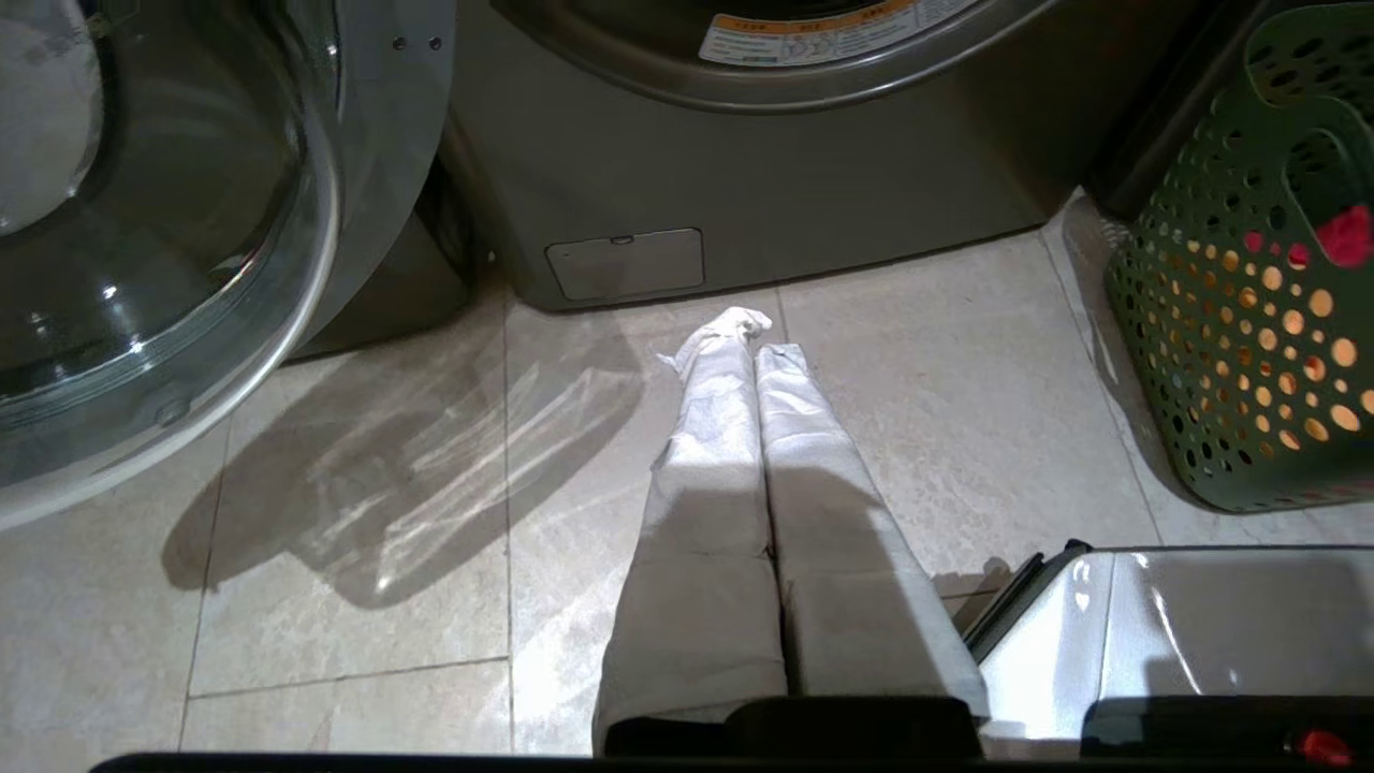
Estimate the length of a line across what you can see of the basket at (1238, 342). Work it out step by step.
Actual size ≈ 38.7 cm
Edges: (1238, 75), (1238, 511)
Apparent size = 511 - 75 = 436 px
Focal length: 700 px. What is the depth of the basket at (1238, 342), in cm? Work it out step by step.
Distance from the camera = focal length * actual size / apparent size = 700 * 38.7 / 436 = 62.1 cm
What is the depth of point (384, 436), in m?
0.795
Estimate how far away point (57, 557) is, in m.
0.774
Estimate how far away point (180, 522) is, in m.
0.777
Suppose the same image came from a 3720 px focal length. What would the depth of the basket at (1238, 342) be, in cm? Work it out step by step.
Distance from the camera = focal length * actual size / apparent size = 3720 * 38.7 / 436 = 330.2 cm
